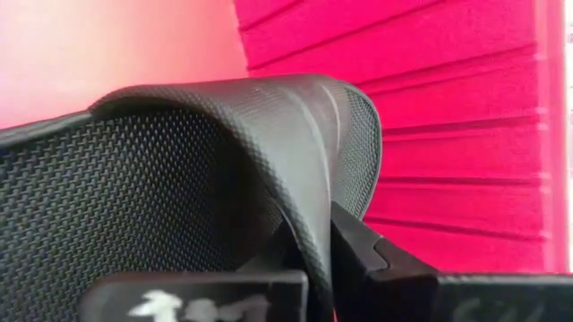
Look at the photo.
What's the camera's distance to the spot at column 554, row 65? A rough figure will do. 5 inches
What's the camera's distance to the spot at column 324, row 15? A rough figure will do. 8 inches
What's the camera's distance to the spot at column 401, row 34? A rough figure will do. 6 inches
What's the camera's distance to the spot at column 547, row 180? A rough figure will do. 6 inches
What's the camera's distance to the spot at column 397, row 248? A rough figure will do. 3 inches
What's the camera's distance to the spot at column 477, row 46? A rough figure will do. 6 inches
